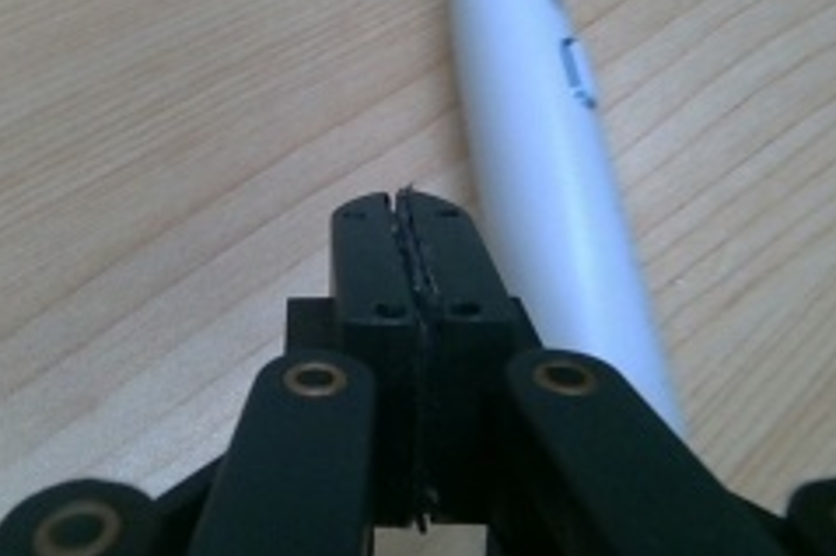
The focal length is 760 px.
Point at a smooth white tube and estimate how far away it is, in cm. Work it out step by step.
Pixel: (554, 222)
Edge pixels: (471, 137), (592, 105)
Span in the image = √((592 - 471)² + (137 - 105)²) = 125 px
Actual span ≈ 2.3 cm
Distance from the camera = focal length × actual span / span in the image = 760 × 2.3 / 125 = 14.0 cm
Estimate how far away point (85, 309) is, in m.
0.145
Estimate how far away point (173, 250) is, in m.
0.150
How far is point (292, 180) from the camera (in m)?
0.156
